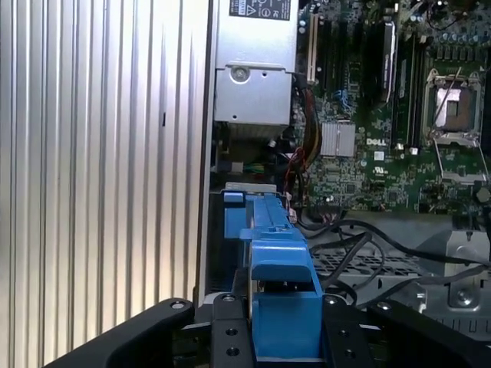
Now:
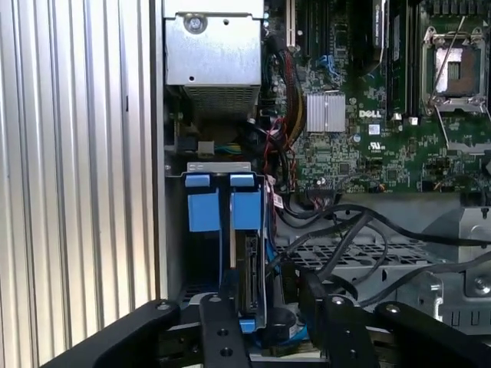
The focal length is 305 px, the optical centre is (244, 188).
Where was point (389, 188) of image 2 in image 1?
[389, 207]
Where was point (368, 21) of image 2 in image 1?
[378, 67]
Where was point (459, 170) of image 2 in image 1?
[453, 196]
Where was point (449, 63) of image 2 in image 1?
[448, 101]
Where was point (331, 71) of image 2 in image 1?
[344, 104]
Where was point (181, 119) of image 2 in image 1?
[221, 145]
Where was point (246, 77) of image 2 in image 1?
[278, 118]
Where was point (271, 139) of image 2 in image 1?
[292, 163]
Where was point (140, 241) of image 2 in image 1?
[167, 241]
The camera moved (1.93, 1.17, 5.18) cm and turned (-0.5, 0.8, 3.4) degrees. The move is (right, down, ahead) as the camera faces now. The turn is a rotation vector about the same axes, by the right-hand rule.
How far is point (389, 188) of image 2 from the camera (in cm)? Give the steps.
Match in image 1: (389, 207)
Lens distortion: small
With the camera's turn undone = (389, 207) rotated by (0.5, -0.8, -3.4) degrees = (385, 196)
Parallax in y = 196 - 188 = 8 px, too small to triangulate
Depth ≈ 35.8 cm
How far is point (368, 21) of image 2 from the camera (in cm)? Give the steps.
Match in image 1: (378, 67)
Lens distortion: small
With the camera's turn undone = (378, 67) rotated by (0.5, -0.8, -3.4) degrees = (366, 57)
Parallax in y = 57 - 21 = 36 px
Pixels from centre = 57 - 188 = -131 px
Depth = (focal length * move down - pixels from centre * move ahead) / parallax = (305 * 1.17 - (-131) * 5.18) / 36 = (356.85 - (-678.58)) / 36 = 1035.43 / 36 = 28.8 cm
